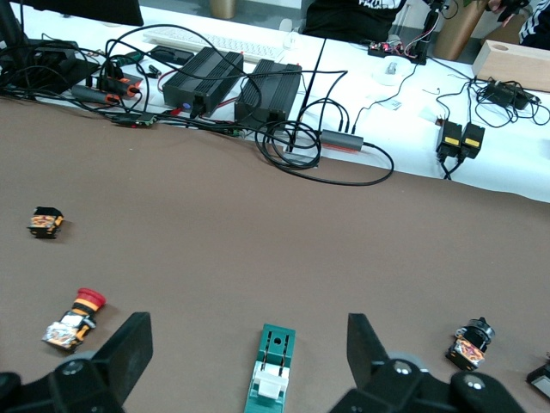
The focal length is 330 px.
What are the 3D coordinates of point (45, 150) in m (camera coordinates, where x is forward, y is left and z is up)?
(0.666, 0.467, 0.121)

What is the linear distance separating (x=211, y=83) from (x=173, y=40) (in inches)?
14.05

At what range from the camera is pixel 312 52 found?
112.1 cm

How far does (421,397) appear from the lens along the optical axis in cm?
9.7

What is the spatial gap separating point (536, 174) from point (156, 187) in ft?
2.777

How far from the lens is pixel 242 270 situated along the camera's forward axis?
20.46 inches

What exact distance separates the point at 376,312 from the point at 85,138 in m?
0.666

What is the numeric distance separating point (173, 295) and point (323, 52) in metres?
0.980

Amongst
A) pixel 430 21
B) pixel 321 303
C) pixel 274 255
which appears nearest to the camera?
pixel 321 303

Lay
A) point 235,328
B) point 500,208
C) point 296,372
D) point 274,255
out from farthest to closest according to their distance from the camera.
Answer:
1. point 500,208
2. point 274,255
3. point 235,328
4. point 296,372

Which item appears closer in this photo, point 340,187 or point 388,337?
point 388,337

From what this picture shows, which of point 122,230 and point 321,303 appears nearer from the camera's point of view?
point 321,303

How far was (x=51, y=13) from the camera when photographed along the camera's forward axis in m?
1.135

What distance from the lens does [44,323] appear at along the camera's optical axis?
1.443 ft

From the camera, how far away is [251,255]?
1.771 feet

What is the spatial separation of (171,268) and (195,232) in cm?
7.6

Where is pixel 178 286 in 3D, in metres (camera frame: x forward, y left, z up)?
(0.493, 0.147, -0.112)

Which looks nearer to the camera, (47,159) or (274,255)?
(274,255)

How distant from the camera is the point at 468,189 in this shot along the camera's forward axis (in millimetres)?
696

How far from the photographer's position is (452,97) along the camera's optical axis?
0.990m

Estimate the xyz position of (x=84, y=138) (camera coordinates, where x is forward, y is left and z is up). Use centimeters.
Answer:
(69.9, 40.8, 15.1)

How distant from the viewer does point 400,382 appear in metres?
0.100

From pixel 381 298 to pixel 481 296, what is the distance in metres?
0.167
